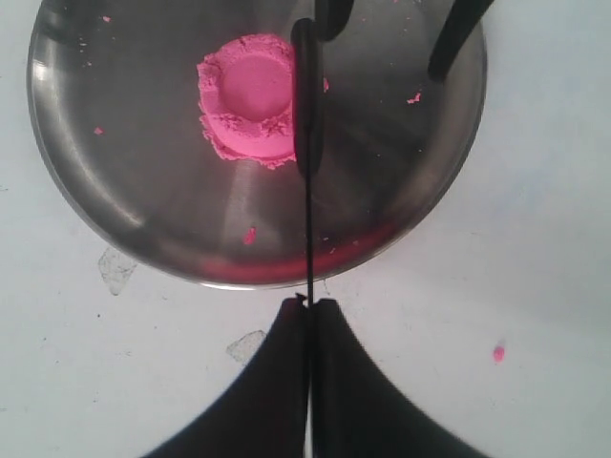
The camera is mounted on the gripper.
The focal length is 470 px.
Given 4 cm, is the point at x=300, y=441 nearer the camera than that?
no
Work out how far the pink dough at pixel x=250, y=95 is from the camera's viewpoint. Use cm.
25.1
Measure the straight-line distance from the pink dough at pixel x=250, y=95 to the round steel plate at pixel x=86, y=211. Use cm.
10.9
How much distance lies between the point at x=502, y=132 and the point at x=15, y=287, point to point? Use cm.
28.9
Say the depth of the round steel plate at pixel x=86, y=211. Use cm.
25.7
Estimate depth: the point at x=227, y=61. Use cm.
25.3
